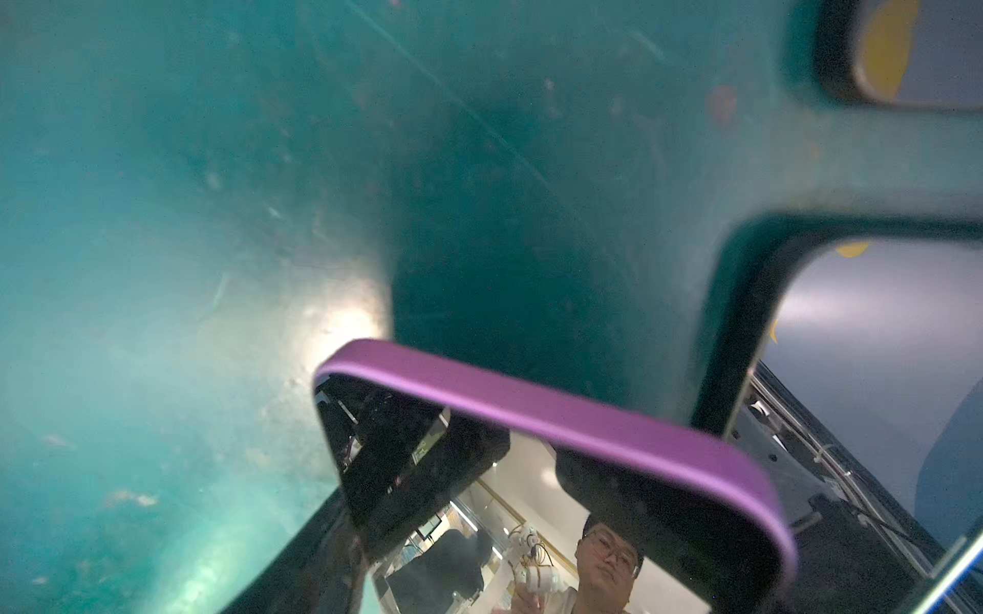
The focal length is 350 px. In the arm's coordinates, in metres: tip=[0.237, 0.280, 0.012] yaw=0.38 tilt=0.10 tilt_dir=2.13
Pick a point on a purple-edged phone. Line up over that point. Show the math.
Purple-edged phone: pixel (605, 506)
Going straight down, the gripper lands at: (490, 474)
Offset right in the picture ≈ 0.023 m
Offset up in the picture ≈ 0.019 m, ignoring height (the point only appears below the landing spot because of the viewpoint)
Picture right, in the arm's axes = (cos(yaw), sin(yaw)) = (cos(0.38), sin(0.38)) = (0.929, 0.371)
Picture up, in the arm's axes = (-sin(yaw), cos(yaw)) = (-0.371, 0.929)
Move = offset right × picture right + offset up × picture up = 0.023 × (0.929, 0.371) + 0.019 × (-0.371, 0.929) = (0.014, 0.026) m
New position = tip + move = (0.237, 0.280) + (0.014, 0.026) = (0.251, 0.306) m
Length of the move = √(0.014² + 0.026²) = 0.030 m
Lined up before the move (within 0.02 m)? 0.030 ≥ 0.02, so no
